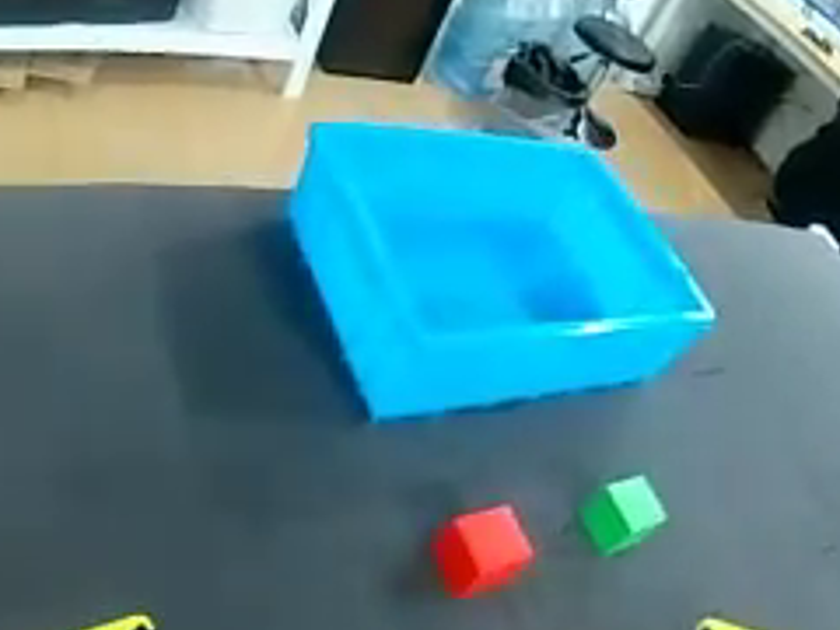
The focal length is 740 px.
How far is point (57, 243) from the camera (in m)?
0.37
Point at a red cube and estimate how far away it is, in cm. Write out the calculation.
Pixel: (484, 544)
Endpoints: (437, 565), (526, 536)
Span in pixels = sqrt((526 - 437)^2 + (565 - 536)^2) = 94 px
True span: about 4.3 cm
Distance = focal length * true span / span in pixels = 740 * 4.3 / 94 = 33.9 cm
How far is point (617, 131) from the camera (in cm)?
254.1
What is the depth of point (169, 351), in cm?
35.4
